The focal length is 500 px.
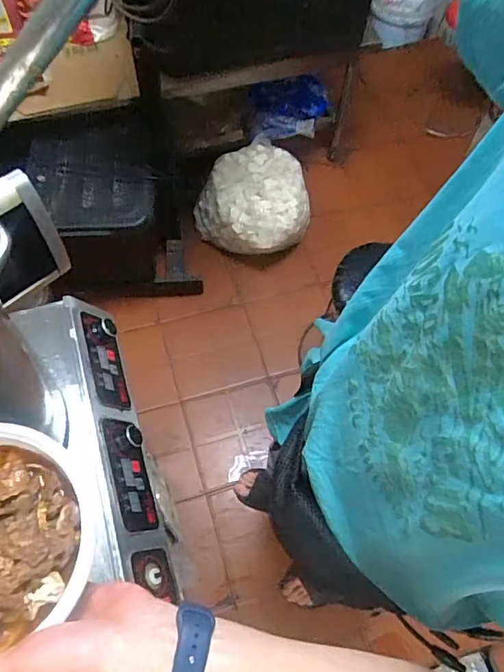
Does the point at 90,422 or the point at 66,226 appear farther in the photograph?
the point at 66,226

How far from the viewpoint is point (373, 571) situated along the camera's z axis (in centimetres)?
46.0

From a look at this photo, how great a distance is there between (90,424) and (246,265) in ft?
4.181

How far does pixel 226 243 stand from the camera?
73.46 inches

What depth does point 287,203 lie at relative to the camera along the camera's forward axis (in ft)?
5.810

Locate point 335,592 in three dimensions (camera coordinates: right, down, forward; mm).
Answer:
(223, 682, 1340)

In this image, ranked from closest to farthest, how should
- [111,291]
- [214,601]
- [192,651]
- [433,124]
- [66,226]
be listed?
[192,651], [214,601], [66,226], [111,291], [433,124]

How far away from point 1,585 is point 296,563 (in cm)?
116.2

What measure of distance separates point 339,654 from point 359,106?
2.038 m

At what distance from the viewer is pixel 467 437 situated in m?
0.315

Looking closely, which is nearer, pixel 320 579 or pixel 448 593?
pixel 448 593

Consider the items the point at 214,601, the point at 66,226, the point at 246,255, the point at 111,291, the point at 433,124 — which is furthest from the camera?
the point at 433,124

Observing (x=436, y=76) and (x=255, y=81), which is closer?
(x=255, y=81)

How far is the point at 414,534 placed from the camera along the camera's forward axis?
0.371 m

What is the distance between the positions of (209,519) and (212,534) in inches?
1.65

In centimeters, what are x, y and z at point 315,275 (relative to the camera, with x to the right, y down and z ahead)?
(23.7, -22.7, 188.5)

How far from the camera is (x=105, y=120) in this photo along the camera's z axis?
1.618 metres

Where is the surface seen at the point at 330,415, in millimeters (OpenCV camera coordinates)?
(73, 74, 471)

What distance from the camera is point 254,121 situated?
6.091ft

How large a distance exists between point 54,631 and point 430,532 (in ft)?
0.841

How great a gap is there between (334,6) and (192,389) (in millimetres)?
1319

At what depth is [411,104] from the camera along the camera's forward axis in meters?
2.073

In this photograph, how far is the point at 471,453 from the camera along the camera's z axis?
30.8 centimetres
